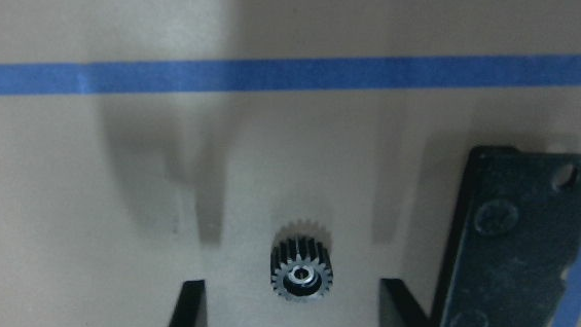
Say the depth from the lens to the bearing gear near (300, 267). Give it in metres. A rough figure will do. The depth is 0.17 metres.
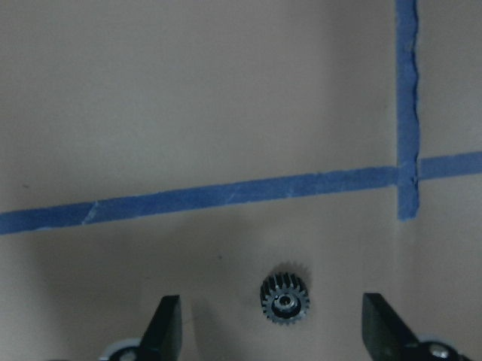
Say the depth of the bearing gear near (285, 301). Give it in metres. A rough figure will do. The depth is 0.16 metres.
